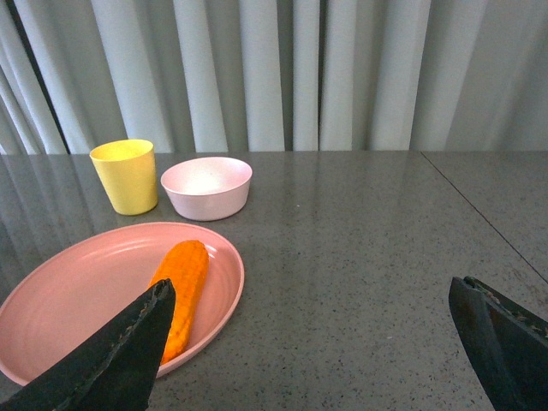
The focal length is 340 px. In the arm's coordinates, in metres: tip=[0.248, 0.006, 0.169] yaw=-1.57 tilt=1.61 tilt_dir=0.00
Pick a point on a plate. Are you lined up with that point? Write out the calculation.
Plate: at (71, 295)
Going straight down, the gripper lands: below the picture
Gap right in the picture ≈ -0.203 m
Gap up in the picture ≈ 0.164 m
Picture right, in the arm's axes = (cos(yaw), sin(yaw)) = (cos(-1.57), sin(-1.57)) = (0.001, -1.000)
Picture up, in the arm's axes = (-sin(yaw), cos(yaw)) = (1.000, 0.001)
Move = gap right × picture right + gap up × picture up = -0.203 × (0.001, -1.000) + 0.164 × (1.000, 0.001) = (0.164, 0.203) m
New position = tip + move = (0.248, 0.006) + (0.164, 0.203) = (0.412, 0.209) m
Length of the move = √(0.164² + 0.203²) = 0.261 m
Lined up (within 0.02 m)? 0.261 ≥ 0.02, so no
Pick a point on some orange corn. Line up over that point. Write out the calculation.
Orange corn: at (185, 265)
Going straight down, the gripper lands: below the picture
Gap right in the picture ≈ -0.091 m
Gap up in the picture ≈ 0.167 m
Picture right, in the arm's axes = (cos(yaw), sin(yaw)) = (cos(-1.57), sin(-1.57)) = (0.001, -1.000)
Picture up, in the arm's axes = (-sin(yaw), cos(yaw)) = (1.000, 0.001)
Move = gap right × picture right + gap up × picture up = -0.091 × (0.001, -1.000) + 0.167 × (1.000, 0.001) = (0.167, 0.091) m
New position = tip + move = (0.248, 0.006) + (0.167, 0.091) = (0.415, 0.097) m
Length of the move = √(0.167² + 0.091²) = 0.190 m
Lined up to begin with (within 0.02 m)? 0.190 ≥ 0.02, so no
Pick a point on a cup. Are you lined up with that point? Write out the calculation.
Cup: at (124, 163)
Going straight down, the gripper lands: below the picture
Gap right in the picture ≈ -0.189 m
Gap up in the picture ≈ 0.305 m
Picture right, in the arm's axes = (cos(yaw), sin(yaw)) = (cos(-1.57), sin(-1.57)) = (0.001, -1.000)
Picture up, in the arm's axes = (-sin(yaw), cos(yaw)) = (1.000, 0.001)
Move = gap right × picture right + gap up × picture up = -0.189 × (0.001, -1.000) + 0.305 × (1.000, 0.001) = (0.305, 0.189) m
New position = tip + move = (0.248, 0.006) + (0.305, 0.189) = (0.553, 0.195) m
Length of the move = √(0.305² + 0.189²) = 0.359 m
Lined up (within 0.02 m)? 0.359 ≥ 0.02, so no
